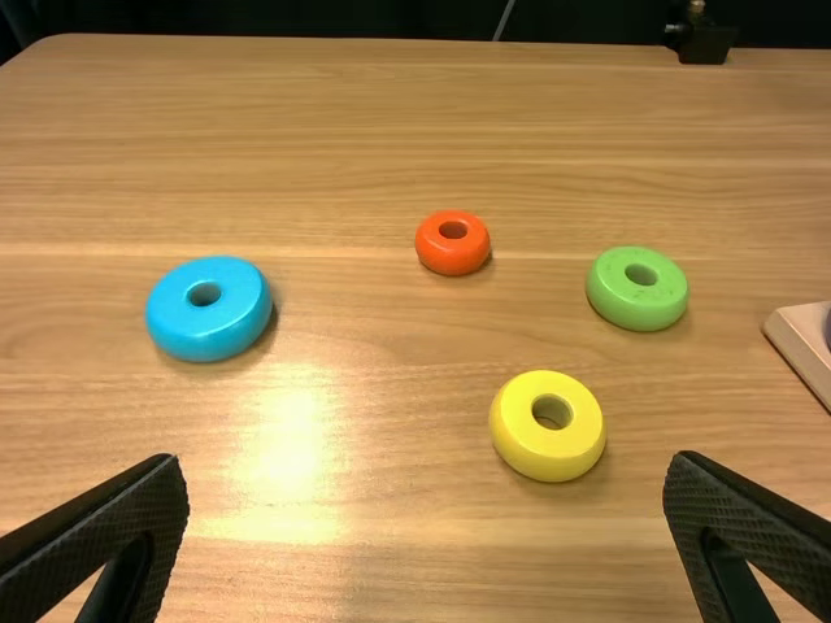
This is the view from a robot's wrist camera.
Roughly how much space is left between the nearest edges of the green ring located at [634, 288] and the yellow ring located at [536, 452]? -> Approximately 58 mm
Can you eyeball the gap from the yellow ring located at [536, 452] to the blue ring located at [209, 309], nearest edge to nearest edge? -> Approximately 118 mm
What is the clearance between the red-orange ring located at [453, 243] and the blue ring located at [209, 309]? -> Approximately 83 mm
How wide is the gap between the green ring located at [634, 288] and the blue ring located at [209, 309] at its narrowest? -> Approximately 165 mm
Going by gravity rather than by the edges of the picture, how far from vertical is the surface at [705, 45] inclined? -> Approximately 7 degrees
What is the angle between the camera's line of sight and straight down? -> Approximately 43 degrees
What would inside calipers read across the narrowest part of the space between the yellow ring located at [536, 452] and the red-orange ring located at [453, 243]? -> Approximately 81 mm
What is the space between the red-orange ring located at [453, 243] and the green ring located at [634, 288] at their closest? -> Approximately 55 mm
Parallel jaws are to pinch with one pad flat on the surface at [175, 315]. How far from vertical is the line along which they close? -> Approximately 4 degrees
